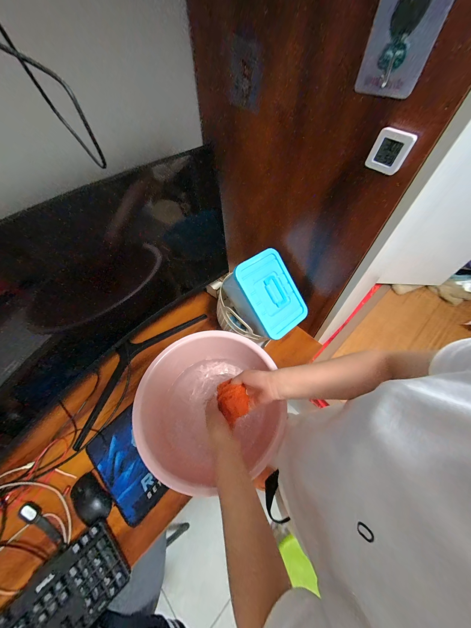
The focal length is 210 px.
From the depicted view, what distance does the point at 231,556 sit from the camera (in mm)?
286

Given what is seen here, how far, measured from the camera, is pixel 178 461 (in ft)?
1.573

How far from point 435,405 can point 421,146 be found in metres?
0.593

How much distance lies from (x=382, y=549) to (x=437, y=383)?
16.1 centimetres

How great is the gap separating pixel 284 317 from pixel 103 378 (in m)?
0.589

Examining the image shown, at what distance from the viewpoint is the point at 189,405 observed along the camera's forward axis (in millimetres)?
593

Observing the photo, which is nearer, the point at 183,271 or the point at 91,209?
the point at 91,209

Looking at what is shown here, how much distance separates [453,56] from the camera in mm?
276

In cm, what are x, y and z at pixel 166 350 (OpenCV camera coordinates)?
(-18.5, 9.7, 56.1)

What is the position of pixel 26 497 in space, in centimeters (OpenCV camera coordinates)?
(-51.1, 44.7, 51.3)

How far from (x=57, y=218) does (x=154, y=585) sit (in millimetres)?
1048

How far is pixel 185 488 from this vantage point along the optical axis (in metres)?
0.409

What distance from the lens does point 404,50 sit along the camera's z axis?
0.243 meters

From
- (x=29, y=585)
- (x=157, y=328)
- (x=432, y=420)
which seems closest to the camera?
(x=432, y=420)

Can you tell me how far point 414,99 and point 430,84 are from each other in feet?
0.083

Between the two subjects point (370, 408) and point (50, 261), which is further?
point (50, 261)

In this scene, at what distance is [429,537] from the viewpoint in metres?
0.152

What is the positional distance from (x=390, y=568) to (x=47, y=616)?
0.654 metres

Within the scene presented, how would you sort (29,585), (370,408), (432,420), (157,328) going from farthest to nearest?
(157,328) > (29,585) > (370,408) > (432,420)

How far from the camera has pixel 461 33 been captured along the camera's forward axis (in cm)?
24.3

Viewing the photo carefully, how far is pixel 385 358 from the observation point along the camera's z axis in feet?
1.168

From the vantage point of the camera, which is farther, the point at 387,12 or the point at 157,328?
the point at 157,328

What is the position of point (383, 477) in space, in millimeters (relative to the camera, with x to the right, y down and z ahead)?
(136, 150, 193)
